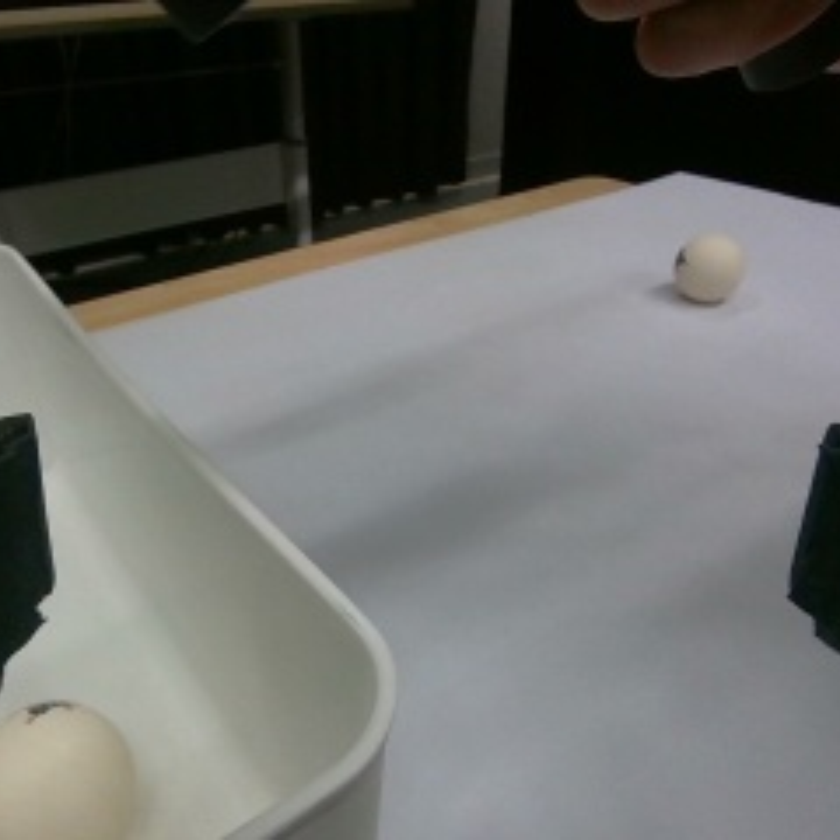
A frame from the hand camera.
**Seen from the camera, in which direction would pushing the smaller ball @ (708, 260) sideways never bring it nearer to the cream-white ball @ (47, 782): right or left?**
Right

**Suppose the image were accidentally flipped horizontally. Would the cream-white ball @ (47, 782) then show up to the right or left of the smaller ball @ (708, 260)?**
Right

